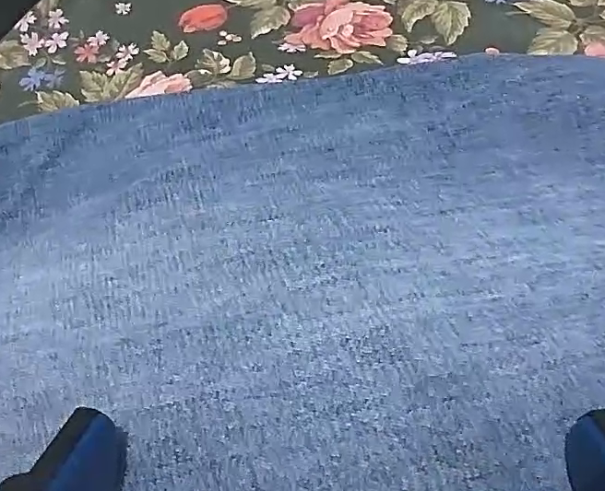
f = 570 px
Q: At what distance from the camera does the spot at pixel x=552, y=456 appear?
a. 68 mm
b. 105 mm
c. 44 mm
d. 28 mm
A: b
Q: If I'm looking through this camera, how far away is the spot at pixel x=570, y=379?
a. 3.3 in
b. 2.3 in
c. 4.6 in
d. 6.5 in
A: c
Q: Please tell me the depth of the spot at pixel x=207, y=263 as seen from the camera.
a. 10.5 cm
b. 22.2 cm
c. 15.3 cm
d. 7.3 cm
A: c
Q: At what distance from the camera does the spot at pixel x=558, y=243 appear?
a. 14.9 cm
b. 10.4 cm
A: a
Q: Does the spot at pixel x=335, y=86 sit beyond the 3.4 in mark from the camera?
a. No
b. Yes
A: b
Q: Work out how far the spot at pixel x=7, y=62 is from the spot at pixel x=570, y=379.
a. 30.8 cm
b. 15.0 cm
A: a
